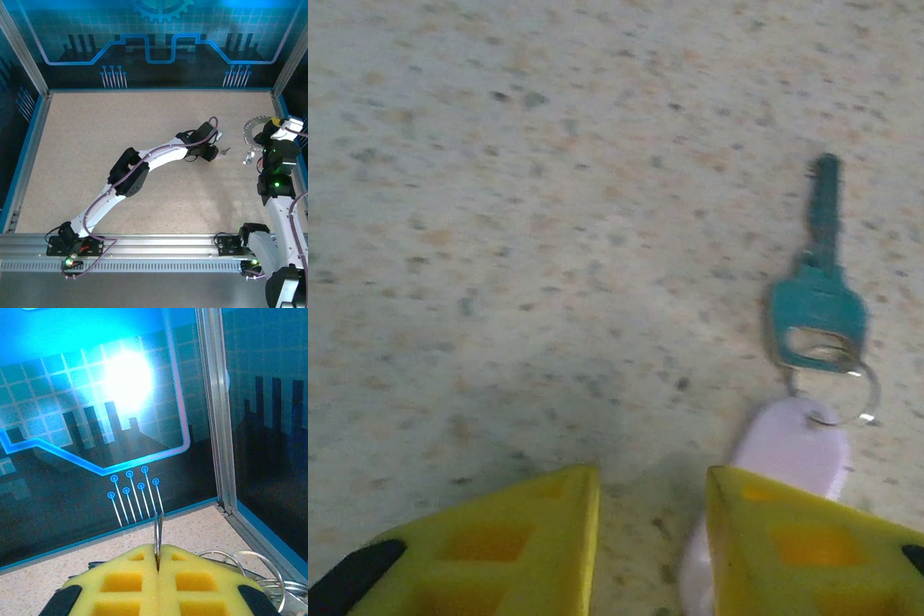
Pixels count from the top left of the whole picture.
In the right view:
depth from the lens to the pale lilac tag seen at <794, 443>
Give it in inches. The depth is 3.9 inches.
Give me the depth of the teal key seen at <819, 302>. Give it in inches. 4.3 inches or so.
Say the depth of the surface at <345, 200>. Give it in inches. Looks like 3.9 inches.
